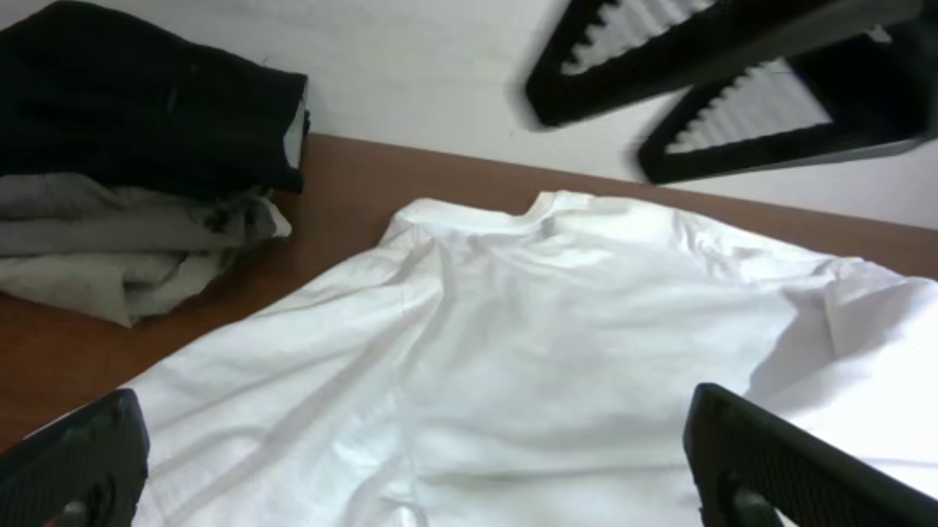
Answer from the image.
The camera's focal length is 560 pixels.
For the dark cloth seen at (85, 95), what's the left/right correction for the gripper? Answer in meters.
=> Left 0.239 meters.
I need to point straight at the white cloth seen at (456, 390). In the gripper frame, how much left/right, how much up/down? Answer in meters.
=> Right 0.021 meters; down 0.162 meters.
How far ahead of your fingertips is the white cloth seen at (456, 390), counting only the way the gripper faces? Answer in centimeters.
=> 17.9 centimeters.
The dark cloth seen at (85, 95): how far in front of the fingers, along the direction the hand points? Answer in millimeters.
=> 321 millimeters.
